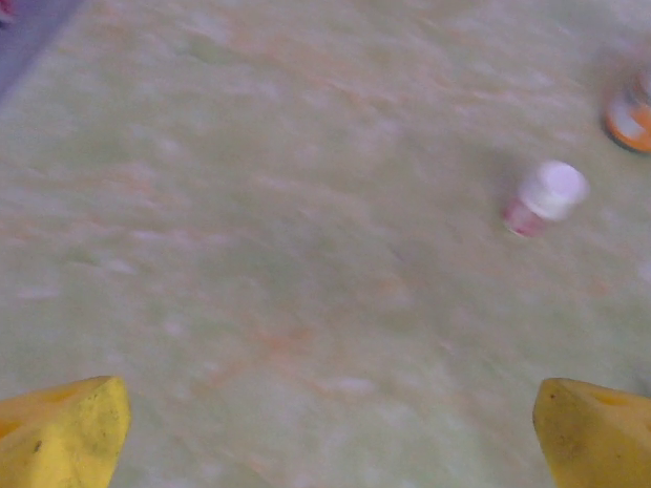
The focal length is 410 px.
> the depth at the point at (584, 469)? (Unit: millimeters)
78
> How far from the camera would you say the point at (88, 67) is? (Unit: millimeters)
326
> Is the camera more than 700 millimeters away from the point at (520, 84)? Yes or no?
No
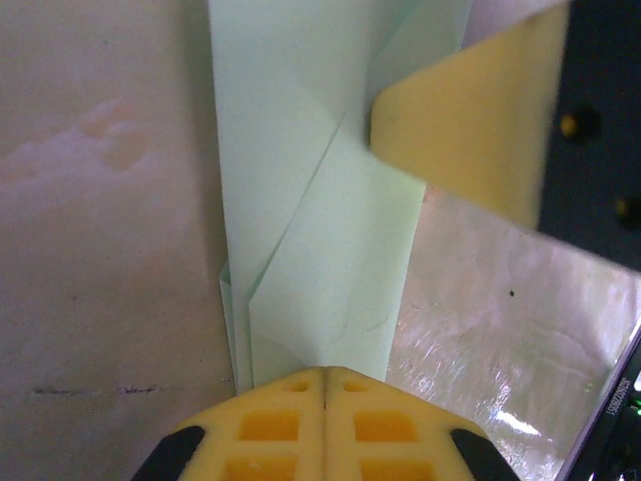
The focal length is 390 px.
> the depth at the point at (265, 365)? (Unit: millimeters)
83
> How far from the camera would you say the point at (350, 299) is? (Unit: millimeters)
96
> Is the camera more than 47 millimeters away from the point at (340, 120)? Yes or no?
Yes
